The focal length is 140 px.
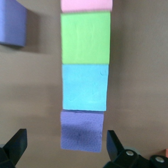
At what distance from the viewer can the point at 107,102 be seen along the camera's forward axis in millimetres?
237

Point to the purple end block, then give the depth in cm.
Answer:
(82,131), 18.3 cm

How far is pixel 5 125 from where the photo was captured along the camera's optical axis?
0.260 metres

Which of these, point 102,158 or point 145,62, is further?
point 102,158

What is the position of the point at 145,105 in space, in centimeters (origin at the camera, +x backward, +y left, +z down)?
(-23.4, -10.3, 3.6)

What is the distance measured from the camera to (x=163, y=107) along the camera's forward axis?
0.233m

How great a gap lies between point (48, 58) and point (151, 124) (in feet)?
0.693

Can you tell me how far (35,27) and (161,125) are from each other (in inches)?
10.68

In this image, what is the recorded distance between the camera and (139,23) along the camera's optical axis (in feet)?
0.698

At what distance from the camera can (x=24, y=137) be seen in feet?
0.453

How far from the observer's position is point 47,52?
22.8 centimetres

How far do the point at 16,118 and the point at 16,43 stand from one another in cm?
14.4

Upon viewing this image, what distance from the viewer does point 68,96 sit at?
0.586 feet

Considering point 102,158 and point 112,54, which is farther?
point 102,158

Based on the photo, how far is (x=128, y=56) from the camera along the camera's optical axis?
0.222 meters

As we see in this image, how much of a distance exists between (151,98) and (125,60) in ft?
0.255

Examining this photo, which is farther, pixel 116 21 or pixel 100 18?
pixel 116 21

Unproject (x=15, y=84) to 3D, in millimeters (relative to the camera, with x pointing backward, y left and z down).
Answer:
(-243, 128, 1)
